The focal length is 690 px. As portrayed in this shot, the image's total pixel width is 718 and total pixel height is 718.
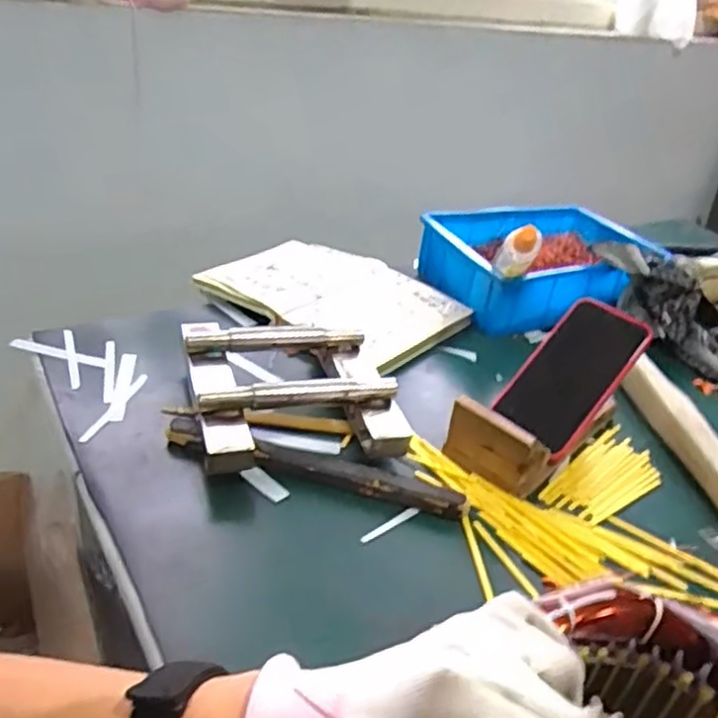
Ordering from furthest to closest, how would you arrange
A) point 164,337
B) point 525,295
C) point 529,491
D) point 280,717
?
point 525,295 → point 164,337 → point 529,491 → point 280,717

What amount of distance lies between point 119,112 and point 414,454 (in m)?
1.324

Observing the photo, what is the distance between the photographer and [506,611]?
26.6 centimetres

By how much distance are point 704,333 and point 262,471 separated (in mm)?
569

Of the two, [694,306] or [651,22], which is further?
[651,22]

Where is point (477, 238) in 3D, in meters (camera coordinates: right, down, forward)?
(0.162, -0.165, 0.949)

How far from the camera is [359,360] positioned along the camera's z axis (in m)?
0.705

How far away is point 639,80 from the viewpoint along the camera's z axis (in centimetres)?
190.8

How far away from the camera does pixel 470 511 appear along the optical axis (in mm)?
580

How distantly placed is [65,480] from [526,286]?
0.705m

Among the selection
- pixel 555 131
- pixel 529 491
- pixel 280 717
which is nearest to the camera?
pixel 280 717

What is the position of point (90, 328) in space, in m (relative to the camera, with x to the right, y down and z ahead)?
(-0.285, -0.032, 0.725)

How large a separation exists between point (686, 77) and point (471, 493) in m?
1.737

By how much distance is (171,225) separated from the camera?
1.997 metres

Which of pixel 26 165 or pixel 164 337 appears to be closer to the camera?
pixel 164 337

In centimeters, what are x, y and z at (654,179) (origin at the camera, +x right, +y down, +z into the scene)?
(88.3, -53.8, 208.7)

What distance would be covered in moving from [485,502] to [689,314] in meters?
0.443

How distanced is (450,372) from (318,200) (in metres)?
1.492

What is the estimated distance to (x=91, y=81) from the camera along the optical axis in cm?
147.1

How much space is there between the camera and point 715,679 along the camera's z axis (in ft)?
0.982

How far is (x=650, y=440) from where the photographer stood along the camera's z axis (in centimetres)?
68.6

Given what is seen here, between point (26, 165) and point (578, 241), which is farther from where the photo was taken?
point (26, 165)

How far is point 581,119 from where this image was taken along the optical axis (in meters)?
2.024
